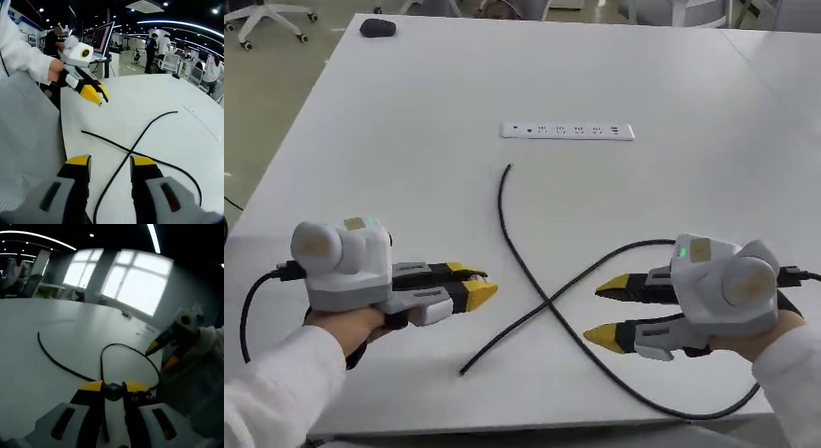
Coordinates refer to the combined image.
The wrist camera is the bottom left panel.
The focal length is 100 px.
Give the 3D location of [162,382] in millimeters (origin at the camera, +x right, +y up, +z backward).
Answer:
(197, -181, -317)

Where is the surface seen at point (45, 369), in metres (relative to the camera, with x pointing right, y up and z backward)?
(-0.175, -0.088, -0.206)

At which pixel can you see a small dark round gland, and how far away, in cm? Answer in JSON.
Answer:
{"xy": [112, 390], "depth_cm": 9.5}

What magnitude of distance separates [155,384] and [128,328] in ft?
2.217

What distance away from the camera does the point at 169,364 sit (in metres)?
0.188

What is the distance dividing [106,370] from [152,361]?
0.295 m

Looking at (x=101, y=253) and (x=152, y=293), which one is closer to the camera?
(x=152, y=293)

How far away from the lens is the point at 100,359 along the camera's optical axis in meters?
0.348

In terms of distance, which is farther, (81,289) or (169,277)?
(81,289)

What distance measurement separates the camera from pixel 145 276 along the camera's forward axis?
6.926ft

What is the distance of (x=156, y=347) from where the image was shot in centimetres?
22.1

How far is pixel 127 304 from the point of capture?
8.169 ft

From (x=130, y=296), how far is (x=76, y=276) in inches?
91.74

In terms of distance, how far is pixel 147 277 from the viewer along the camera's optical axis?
6.867 feet

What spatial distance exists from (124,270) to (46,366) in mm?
2934

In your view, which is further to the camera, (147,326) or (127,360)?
(147,326)

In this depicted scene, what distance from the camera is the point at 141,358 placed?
477 mm

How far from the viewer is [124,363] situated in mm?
385
